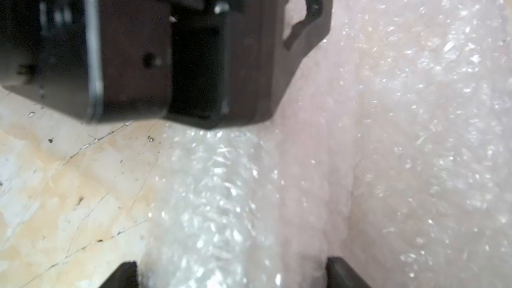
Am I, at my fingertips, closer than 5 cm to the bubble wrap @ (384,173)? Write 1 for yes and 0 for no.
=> 0
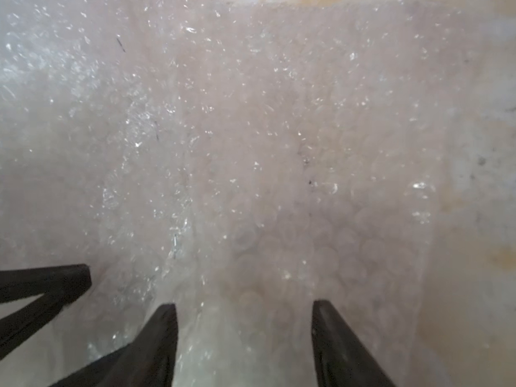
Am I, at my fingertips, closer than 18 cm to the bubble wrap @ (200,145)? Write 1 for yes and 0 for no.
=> 1
